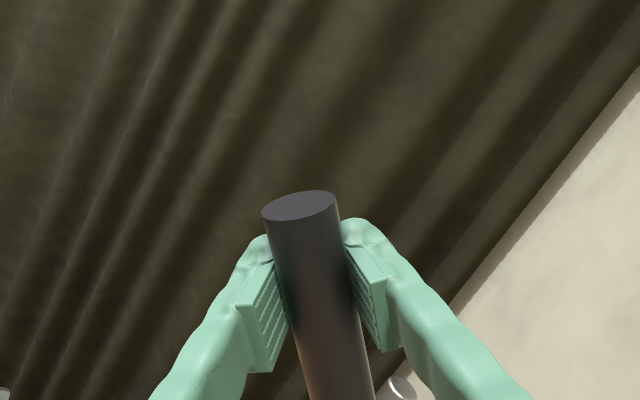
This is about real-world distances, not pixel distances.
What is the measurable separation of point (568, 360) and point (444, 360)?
63.7 centimetres

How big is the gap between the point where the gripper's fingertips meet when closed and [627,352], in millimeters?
555

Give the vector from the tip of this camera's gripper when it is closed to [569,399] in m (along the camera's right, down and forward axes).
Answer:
(0.319, 0.230, 0.425)

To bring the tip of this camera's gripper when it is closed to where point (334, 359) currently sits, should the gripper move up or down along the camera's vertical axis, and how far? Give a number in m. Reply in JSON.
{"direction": "down", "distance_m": 0.028}

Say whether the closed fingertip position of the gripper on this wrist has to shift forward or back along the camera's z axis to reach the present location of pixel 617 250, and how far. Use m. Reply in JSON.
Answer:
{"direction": "forward", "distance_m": 0.472}

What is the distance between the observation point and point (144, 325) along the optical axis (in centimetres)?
114.3

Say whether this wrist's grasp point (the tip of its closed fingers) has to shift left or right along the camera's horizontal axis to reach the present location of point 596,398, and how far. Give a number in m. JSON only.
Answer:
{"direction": "right", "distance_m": 0.334}

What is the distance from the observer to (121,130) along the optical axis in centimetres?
109.4

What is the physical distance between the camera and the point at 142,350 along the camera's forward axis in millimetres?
1177

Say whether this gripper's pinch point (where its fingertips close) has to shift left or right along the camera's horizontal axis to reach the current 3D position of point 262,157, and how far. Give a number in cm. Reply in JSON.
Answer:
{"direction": "left", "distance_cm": 12.0}

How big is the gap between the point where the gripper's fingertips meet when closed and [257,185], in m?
0.829

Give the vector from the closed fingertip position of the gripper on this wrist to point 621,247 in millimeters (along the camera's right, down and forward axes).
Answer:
(413, 40, 469)

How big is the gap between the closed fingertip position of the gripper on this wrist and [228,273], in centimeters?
88.9

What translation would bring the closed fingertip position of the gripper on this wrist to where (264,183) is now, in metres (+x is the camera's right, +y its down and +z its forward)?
(-0.114, -0.059, 0.803)

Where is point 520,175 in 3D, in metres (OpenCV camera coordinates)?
(0.356, -0.043, 0.835)

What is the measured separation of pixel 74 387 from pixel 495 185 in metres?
1.186

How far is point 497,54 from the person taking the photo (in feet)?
2.696

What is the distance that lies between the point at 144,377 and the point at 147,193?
48.1 centimetres

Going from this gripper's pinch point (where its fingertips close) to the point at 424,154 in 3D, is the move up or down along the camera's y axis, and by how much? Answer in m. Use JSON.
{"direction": "up", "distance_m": 0.110}

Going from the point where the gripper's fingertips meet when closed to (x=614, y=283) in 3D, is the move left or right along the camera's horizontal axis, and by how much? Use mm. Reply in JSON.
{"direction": "right", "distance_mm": 392}
